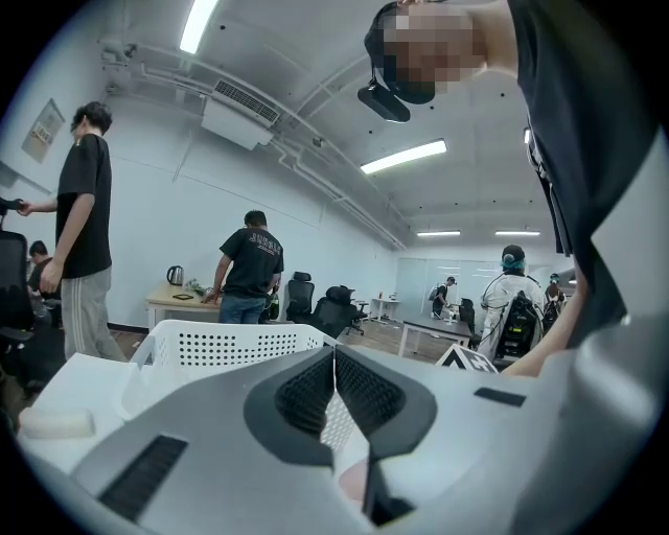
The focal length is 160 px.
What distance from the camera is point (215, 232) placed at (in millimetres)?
1993

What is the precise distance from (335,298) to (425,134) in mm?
3177

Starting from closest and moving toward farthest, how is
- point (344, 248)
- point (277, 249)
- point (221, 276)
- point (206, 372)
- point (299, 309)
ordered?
point (206, 372) → point (221, 276) → point (277, 249) → point (299, 309) → point (344, 248)

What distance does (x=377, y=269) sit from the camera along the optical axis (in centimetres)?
541.7

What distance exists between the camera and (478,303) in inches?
155.35

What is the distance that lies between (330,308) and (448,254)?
18.331 feet

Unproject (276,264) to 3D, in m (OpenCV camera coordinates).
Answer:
(-0.527, -0.035, 1.371)

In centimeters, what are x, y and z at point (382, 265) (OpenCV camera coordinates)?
(173.3, -10.4, 565.2)

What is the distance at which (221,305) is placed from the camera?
108.8 cm

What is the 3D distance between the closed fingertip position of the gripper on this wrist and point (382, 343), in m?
3.510

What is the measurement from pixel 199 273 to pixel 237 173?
1.671 meters

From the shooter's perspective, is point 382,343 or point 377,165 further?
point 382,343

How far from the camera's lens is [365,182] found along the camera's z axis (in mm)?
3780

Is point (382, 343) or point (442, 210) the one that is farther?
point (442, 210)

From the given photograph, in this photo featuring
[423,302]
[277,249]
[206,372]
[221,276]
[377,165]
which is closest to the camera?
[206,372]

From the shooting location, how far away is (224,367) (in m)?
0.297

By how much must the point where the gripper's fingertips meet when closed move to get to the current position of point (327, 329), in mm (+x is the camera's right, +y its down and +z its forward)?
(-71, 481, 1214)

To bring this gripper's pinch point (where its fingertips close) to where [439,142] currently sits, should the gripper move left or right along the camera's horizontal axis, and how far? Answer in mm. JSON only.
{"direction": "right", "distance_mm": 1265}

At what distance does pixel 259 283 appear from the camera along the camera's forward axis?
1.199 meters

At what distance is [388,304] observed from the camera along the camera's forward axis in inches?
230.19

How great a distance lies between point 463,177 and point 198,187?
17.283 ft

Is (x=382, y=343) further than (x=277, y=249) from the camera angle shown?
Yes

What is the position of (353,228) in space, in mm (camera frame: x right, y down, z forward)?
(531, -1139, 4322)

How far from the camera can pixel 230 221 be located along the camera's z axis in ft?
6.989

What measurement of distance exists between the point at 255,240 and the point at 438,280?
582.7 centimetres

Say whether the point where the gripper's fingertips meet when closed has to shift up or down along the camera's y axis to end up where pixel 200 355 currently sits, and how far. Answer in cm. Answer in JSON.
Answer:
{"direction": "down", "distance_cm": 14.6}

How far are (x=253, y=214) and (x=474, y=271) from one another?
20.419ft
